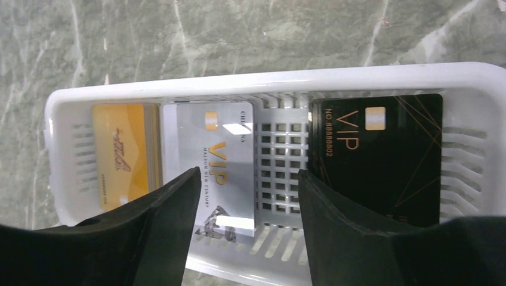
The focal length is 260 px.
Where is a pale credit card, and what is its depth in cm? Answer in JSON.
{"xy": [207, 128], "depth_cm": 16.1}
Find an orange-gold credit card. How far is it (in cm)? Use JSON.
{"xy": [123, 129], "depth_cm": 19.2}
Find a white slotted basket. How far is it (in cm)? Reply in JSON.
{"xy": [469, 83], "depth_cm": 9.2}
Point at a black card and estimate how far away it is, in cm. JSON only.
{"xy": [375, 141], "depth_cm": 12.7}
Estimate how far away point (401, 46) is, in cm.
13.3
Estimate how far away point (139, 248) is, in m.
0.07
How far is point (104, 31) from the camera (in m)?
0.21
